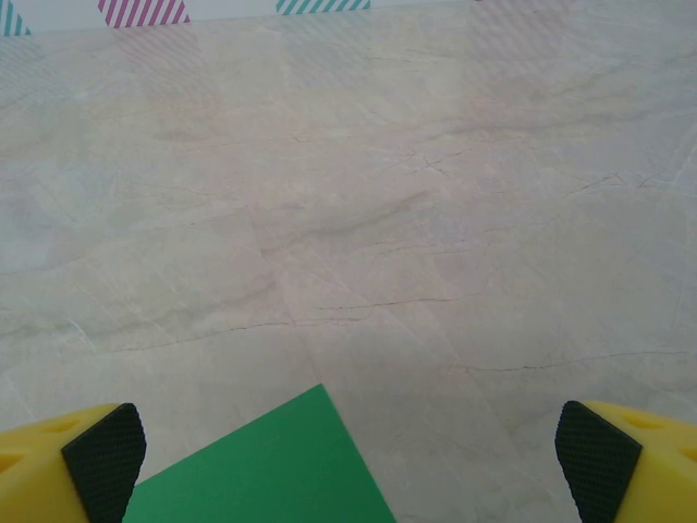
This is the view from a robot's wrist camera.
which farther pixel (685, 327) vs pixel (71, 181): pixel (71, 181)
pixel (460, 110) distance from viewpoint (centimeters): 27.8
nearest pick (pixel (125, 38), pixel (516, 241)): pixel (516, 241)
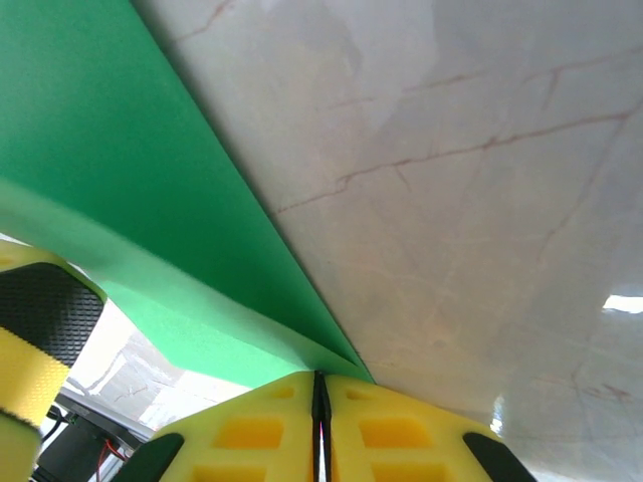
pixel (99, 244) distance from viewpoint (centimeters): 7.5
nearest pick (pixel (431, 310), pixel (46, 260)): pixel (431, 310)
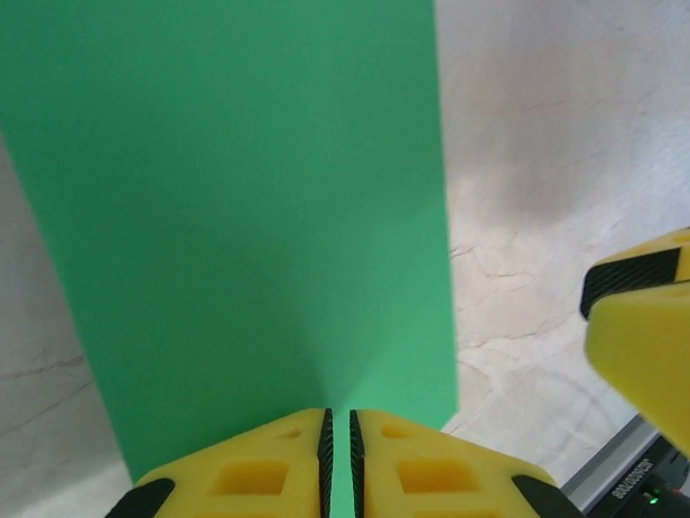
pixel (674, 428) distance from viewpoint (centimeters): 7.5
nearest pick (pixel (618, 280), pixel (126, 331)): pixel (126, 331)
